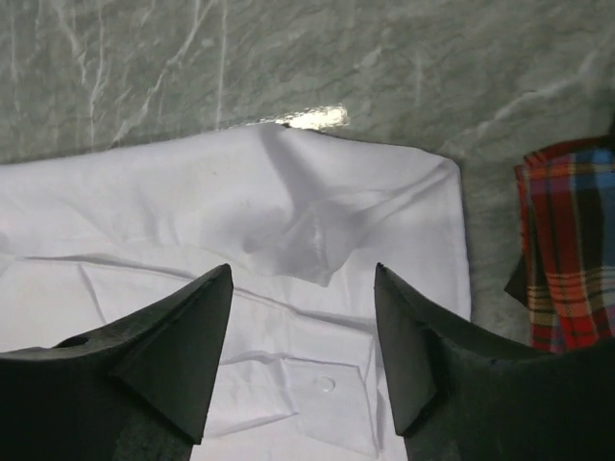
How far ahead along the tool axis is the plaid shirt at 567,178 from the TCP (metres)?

0.046 m.

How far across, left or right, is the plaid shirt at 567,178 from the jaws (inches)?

Right by 4.7 in.

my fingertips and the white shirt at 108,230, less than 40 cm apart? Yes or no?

Yes.

